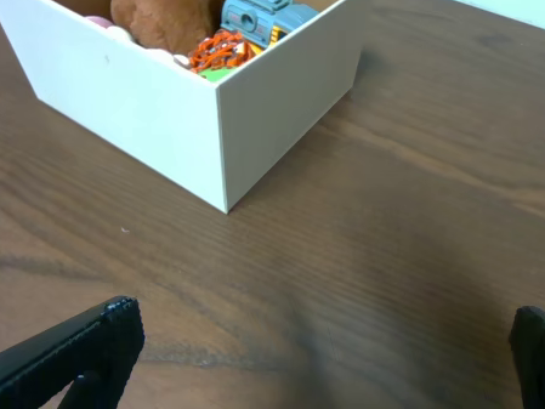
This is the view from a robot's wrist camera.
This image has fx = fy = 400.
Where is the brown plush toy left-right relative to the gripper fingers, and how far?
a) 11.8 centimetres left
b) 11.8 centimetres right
a
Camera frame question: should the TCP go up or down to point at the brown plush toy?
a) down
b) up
b
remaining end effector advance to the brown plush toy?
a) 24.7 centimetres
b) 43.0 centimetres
a
